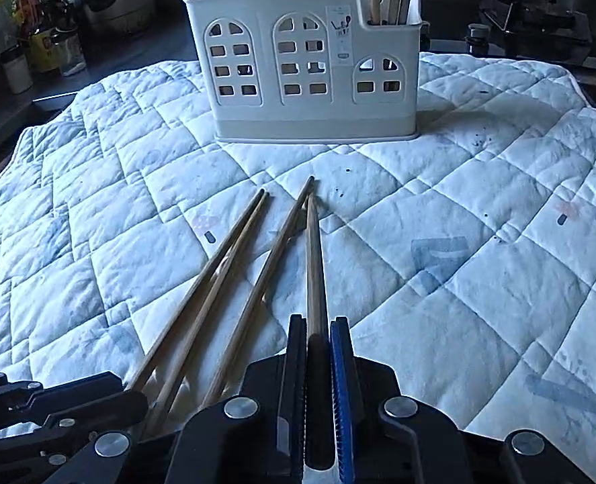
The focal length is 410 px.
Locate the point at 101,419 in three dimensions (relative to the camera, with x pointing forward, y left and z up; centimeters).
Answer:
(15.7, 8.7, -7.9)

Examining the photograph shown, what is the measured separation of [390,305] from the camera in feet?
0.751

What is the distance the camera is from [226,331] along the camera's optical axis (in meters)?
0.226

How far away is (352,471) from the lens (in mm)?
67

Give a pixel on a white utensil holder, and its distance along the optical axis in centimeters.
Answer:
[311,71], 32.1 centimeters

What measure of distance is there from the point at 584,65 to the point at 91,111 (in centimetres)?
79.2

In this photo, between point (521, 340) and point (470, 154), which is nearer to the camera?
point (521, 340)

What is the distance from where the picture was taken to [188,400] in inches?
7.74

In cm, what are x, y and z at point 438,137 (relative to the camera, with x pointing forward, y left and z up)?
(35.3, -12.7, 9.5)

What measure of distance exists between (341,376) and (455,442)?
0.034 meters

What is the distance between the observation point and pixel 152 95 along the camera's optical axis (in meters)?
0.507

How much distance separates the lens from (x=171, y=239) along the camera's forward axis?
289 mm

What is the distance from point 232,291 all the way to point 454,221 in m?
0.156

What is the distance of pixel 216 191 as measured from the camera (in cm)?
32.6

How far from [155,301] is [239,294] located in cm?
5.5

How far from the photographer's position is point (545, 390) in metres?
0.174

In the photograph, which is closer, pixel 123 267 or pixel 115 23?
pixel 123 267

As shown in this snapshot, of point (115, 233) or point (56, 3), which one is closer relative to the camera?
point (115, 233)

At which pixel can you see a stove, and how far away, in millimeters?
(535,27), 633 millimeters
